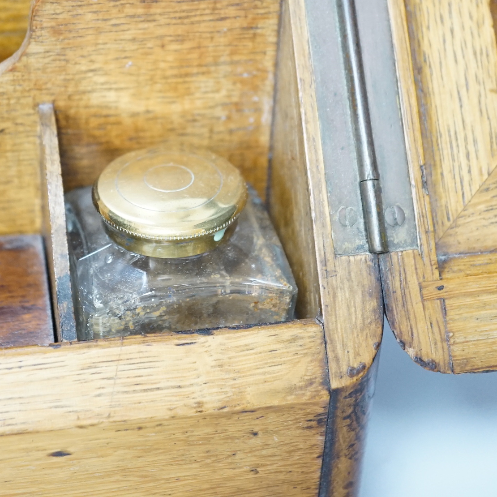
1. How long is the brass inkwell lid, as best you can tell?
3.4 cm
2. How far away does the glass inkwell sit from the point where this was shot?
28.3 cm
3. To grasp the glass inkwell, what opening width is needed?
5.0 cm
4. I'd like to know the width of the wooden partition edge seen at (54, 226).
0.5 cm
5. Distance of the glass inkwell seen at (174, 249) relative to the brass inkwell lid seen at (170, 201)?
1.1 cm
